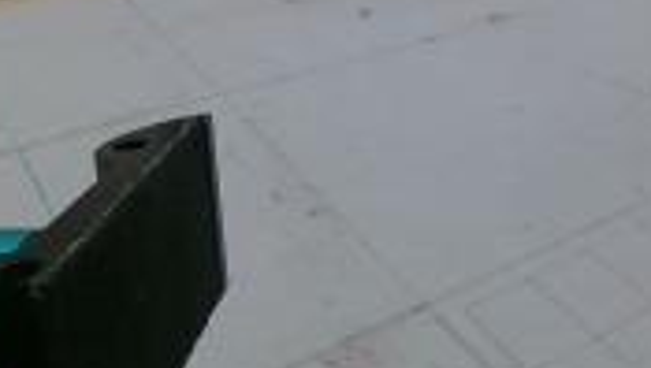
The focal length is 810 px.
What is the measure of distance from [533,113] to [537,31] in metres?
0.074

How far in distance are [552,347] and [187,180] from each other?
110mm

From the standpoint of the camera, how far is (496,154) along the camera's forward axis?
0.252 m

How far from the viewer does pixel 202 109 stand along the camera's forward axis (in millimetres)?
287

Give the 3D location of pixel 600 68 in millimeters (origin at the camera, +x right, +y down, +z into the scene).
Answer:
(106, -44, 298)

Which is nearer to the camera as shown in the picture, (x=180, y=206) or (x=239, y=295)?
(x=180, y=206)

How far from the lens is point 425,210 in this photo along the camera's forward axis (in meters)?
0.229

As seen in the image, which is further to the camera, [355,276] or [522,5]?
[522,5]

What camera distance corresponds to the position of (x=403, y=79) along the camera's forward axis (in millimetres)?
299

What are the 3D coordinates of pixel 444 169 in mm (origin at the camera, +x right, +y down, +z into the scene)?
(37, -5, 246)

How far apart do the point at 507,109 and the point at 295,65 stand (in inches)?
3.40

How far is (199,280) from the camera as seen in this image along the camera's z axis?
0.347 feet

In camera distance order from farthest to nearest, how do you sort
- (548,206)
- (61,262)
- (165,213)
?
(548,206) → (165,213) → (61,262)

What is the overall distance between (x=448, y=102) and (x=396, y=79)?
0.085ft

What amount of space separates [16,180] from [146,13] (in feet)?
0.445

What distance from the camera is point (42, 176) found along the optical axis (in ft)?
0.845

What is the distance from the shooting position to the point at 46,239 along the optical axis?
0.257 ft

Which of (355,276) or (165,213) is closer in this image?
(165,213)

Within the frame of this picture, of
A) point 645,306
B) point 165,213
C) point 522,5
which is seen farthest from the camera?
point 522,5

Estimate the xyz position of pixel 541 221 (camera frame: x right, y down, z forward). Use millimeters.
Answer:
(60, 10, 221)

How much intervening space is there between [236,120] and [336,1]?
0.374 ft

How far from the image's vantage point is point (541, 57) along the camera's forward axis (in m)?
0.310

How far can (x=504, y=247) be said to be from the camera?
8.37 inches
